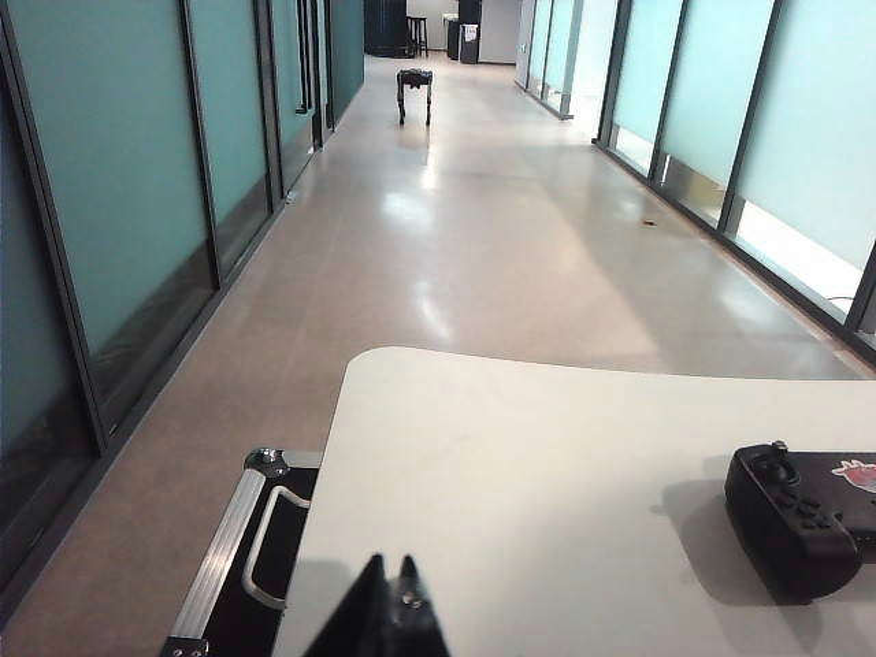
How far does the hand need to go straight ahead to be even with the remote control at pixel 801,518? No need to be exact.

approximately 223 millimetres

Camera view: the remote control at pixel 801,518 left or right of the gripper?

right

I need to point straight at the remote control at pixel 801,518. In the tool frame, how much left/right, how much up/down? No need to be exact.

227 millimetres right, then 213 millimetres down

